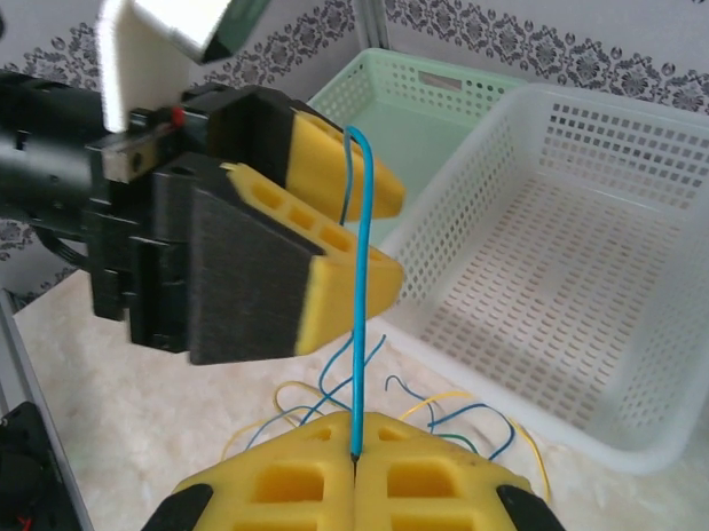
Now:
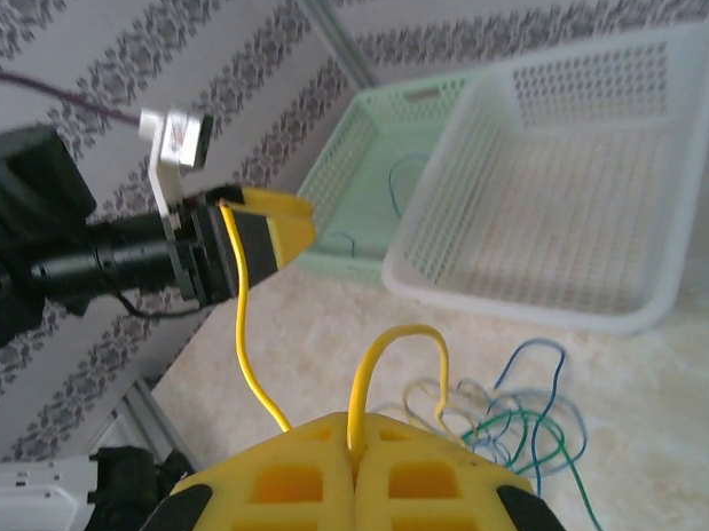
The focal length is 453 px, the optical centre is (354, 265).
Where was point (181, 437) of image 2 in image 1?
[40, 386]
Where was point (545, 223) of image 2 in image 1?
[533, 281]
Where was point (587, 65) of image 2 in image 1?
[633, 131]
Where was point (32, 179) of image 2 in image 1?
out of view
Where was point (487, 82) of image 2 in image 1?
[524, 102]
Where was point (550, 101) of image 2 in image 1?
[578, 149]
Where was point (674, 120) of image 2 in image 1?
[690, 220]
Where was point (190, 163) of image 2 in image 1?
moved
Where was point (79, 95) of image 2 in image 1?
out of view
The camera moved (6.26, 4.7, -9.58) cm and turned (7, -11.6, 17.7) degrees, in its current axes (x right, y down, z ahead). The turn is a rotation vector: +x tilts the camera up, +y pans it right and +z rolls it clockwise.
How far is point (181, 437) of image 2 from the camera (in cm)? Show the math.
In image 1: (40, 386)
Lens distortion: small
Corrected for the turn = (40, 386) rotated by (-7, 11.6, -17.7) degrees = (202, 504)
Disparity in y = 504 - 437 = 67 px
Pixels from centre = 504 - 265 = 239 px
Depth = (focal length × move down - pixels from centre × move ahead) / disparity = (453 × 4.7 - 239 × (-9.58)) / 67 = (2129.1 - (-2289.62)) / 67 = 4418.72 / 67 = 66.0 cm
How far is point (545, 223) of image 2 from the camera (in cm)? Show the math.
In image 1: (533, 281)
Lens distortion: small
Corrected for the turn = (533, 281) rotated by (-7, 11.6, -17.7) degrees = (655, 264)
Disparity in x = 655 - 545 = 110 px
Pixels from centre = 655 - 354 = 301 px
Depth = (focal length × move right - pixels from centre × move ahead) / disparity = (453 × 6.26 - 301 × (-9.58)) / 110 = (2835.78 - (-2883.58)) / 110 = 5719.36 / 110 = 52.0 cm
